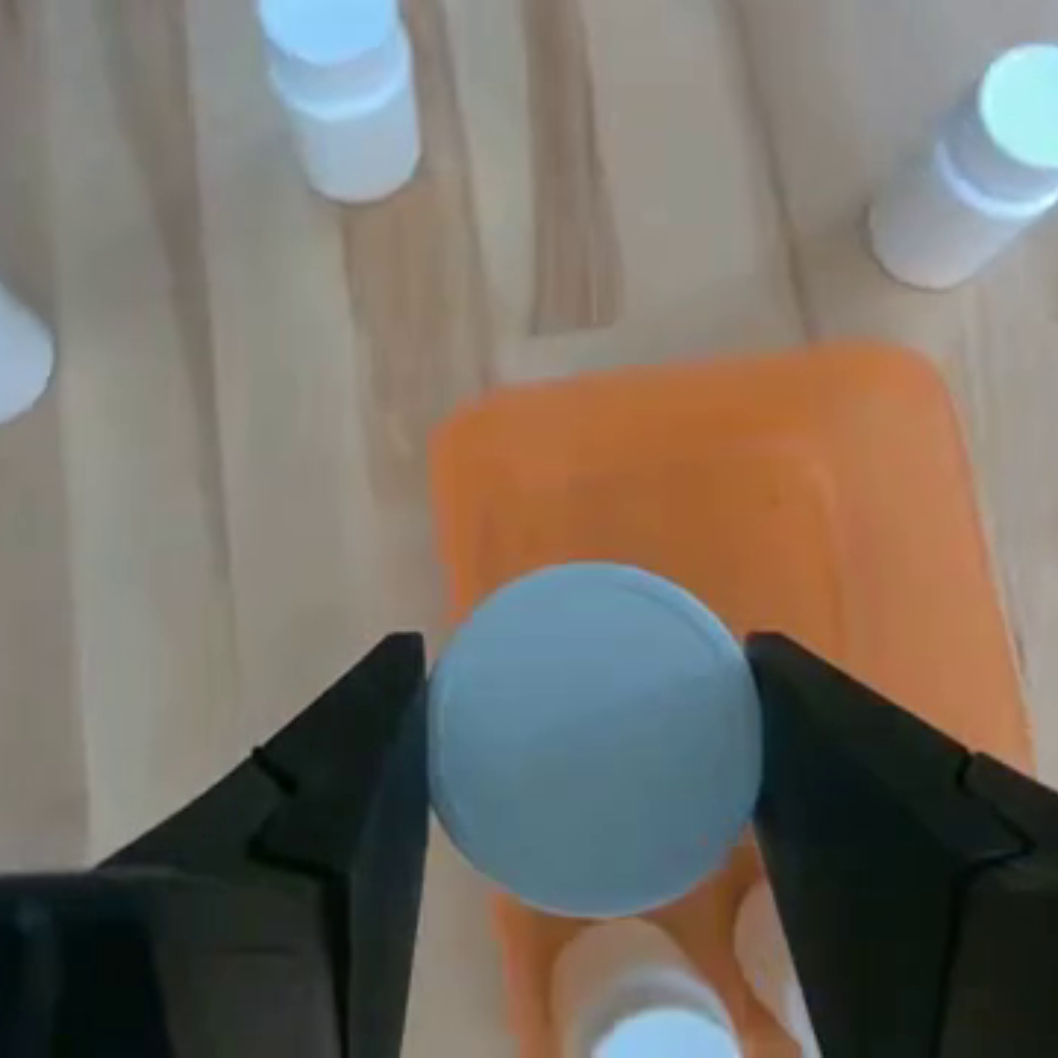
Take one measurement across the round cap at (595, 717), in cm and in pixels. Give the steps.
Physical size ≈ 3.5 cm
Endpoints: (595, 565), (595, 915)
Size in pixels = 915 - 565 = 350 px
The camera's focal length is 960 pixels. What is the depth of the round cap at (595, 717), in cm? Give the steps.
Depth = focal length × physical size / size in pixels = 960 × 3.5 / 350 = 9.6 cm
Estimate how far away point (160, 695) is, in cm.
27.8
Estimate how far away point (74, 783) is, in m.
0.27
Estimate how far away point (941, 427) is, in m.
0.23
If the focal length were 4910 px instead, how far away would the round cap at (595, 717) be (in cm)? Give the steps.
Depth = focal length × physical size / size in pixels = 4910 × 3.5 / 350 = 49.1 cm
